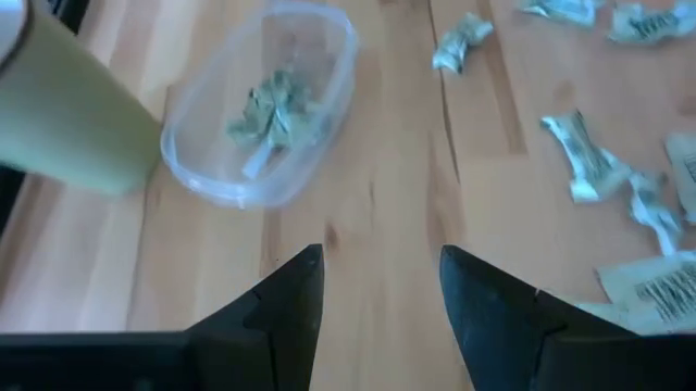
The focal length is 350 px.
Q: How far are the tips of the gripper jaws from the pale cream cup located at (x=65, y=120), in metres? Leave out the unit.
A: 0.213
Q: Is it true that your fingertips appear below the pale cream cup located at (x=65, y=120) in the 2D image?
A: yes
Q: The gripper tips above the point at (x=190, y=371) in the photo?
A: yes
